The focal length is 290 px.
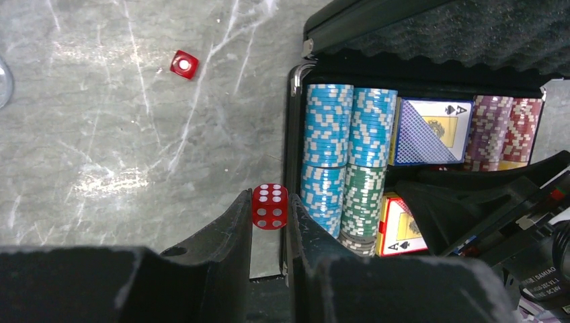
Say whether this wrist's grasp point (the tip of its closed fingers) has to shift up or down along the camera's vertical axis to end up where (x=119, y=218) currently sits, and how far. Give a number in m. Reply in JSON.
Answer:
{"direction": "down", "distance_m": 0.030}

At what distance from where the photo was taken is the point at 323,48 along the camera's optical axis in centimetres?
18.5

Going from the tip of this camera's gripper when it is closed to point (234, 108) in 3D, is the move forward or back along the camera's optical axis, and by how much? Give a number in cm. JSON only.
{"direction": "forward", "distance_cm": 10.5}

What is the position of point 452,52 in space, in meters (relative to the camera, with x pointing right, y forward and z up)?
(0.136, 0.231, 0.089)

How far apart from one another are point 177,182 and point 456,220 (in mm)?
237

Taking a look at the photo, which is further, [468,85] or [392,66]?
[468,85]

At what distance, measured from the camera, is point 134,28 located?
21.8cm

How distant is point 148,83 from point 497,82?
1.083 ft

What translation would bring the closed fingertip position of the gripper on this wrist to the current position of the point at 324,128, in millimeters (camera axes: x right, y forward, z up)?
(39, 86, 46)

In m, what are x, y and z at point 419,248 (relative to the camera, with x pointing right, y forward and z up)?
(0.149, 0.317, -0.094)

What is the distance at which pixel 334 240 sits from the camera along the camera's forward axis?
0.271ft

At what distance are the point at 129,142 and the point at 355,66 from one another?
19.5 cm

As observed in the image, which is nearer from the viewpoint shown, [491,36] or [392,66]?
[491,36]

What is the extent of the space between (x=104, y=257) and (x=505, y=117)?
35.9 centimetres

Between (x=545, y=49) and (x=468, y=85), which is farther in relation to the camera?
(x=468, y=85)

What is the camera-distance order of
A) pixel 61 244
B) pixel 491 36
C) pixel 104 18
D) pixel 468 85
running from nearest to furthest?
pixel 491 36, pixel 104 18, pixel 61 244, pixel 468 85

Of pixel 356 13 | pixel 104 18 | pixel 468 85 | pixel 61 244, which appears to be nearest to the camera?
pixel 356 13

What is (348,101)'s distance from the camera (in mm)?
236

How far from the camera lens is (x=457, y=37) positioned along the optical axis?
19.0cm

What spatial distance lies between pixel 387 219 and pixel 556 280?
13.0 cm

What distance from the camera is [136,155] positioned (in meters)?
0.239

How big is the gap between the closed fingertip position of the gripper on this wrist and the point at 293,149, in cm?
10.6

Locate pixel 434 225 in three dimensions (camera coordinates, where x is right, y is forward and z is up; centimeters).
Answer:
(13.4, 25.8, -5.6)

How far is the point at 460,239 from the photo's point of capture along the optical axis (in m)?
0.227

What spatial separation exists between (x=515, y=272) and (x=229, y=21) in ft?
0.945

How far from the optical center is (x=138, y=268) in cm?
3.3

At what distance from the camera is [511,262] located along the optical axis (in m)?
0.205
